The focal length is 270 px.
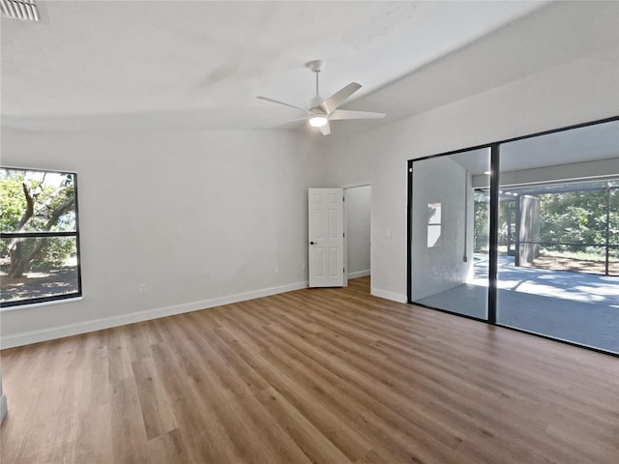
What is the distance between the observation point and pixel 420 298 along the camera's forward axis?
4.55 m

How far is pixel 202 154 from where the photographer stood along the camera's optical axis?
14.5 ft

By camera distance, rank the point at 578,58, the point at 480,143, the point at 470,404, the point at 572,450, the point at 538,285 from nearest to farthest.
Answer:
the point at 572,450, the point at 470,404, the point at 578,58, the point at 480,143, the point at 538,285

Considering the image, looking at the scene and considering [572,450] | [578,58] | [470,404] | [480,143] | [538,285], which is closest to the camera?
[572,450]

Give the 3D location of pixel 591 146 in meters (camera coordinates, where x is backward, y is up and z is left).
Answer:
(-3.41, 1.09, -3.58)

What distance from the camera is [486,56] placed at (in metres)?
2.75

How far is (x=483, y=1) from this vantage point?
200 centimetres

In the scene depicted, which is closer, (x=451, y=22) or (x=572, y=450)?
(x=572, y=450)

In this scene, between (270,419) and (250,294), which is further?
(250,294)

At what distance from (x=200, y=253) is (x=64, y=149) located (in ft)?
7.17

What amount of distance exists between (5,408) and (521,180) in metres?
6.32

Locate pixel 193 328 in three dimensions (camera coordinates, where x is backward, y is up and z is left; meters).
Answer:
(-3.63, -1.30, 1.57)

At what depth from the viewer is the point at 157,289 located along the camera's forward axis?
4.07 m

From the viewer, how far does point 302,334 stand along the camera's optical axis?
3.31m

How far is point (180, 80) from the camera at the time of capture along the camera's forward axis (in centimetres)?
258

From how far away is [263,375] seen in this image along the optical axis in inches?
96.9

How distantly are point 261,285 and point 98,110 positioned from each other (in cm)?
348

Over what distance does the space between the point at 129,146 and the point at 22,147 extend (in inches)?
42.0

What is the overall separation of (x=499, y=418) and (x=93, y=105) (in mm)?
4537

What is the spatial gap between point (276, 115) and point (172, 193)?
2.01 m

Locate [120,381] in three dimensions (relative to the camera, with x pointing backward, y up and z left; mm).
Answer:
(-2432, -1355, 1714)

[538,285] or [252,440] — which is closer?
[252,440]

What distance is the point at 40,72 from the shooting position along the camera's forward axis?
2100mm
